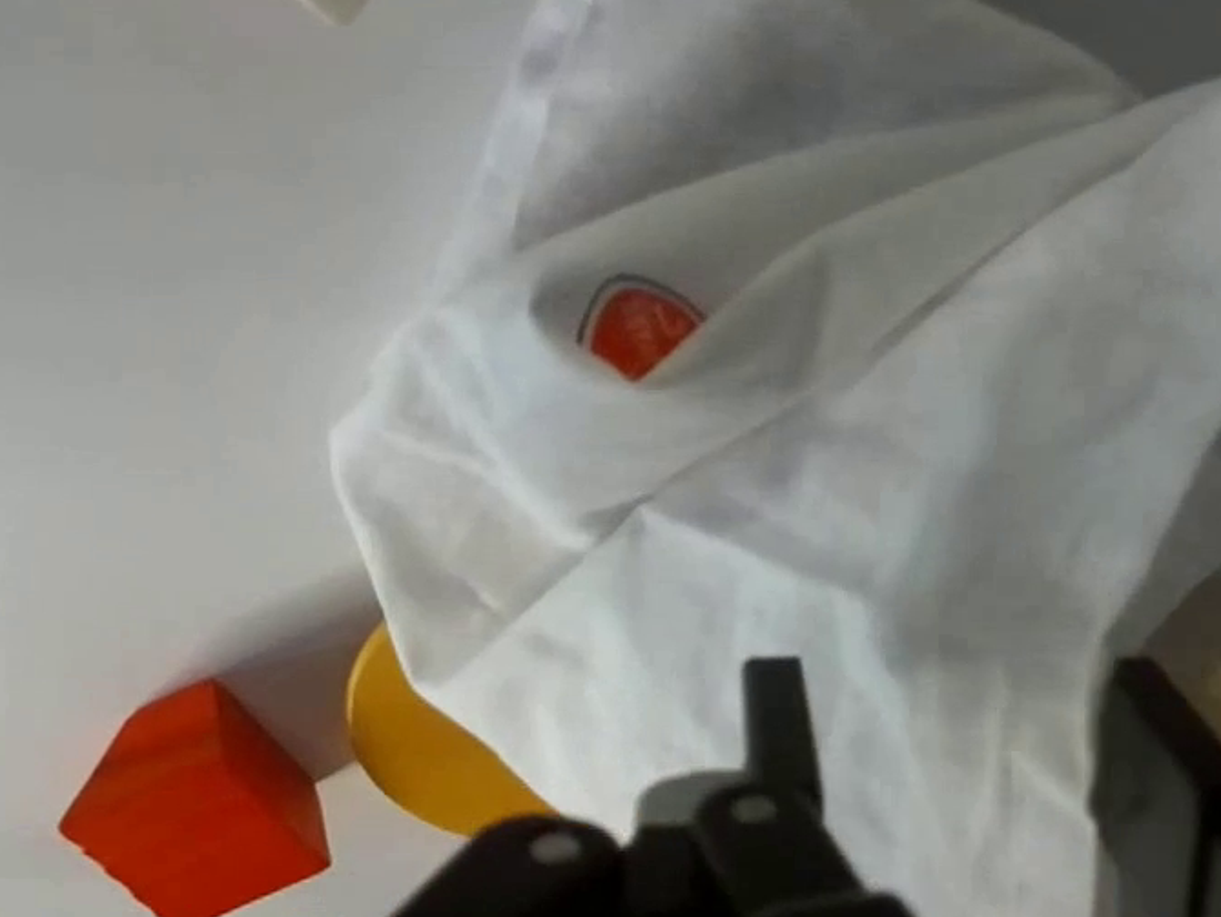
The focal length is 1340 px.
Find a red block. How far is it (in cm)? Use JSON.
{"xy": [199, 815], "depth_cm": 28.3}
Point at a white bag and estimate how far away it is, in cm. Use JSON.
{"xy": [919, 332], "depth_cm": 18.5}
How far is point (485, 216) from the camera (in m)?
0.23
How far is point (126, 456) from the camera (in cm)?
26.8
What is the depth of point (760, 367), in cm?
18.6
